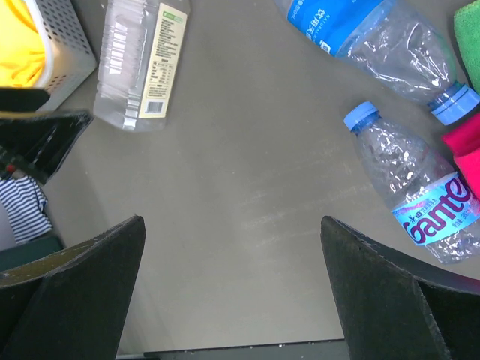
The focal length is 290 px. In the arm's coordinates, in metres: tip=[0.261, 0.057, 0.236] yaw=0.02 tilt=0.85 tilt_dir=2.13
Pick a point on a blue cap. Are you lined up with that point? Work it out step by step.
Blue cap: at (466, 99)
Spot straight below the gripper: (331, 171)
Error right in the image ~ 0.113 m
Error up in the image ~ 0.074 m
Image right, in the arm's axes = (cos(yaw), sin(yaw)) = (cos(0.02), sin(0.02)) = (1.000, 0.020)
Image up, in the arm's axes = (-sin(yaw), cos(yaw)) = (-0.020, 1.000)
Move = error right * image right + error up * image up = 0.113 * (1.000, 0.020) + 0.074 * (-0.020, 1.000) = (0.112, 0.076) m
Target = tip + move = (0.261, 0.057) + (0.112, 0.076) = (0.373, 0.133) m
Distance to move = sqrt(0.112**2 + 0.076**2) = 0.135 m
Lined up (within 0.02 m)? 0.135 >= 0.02, so no
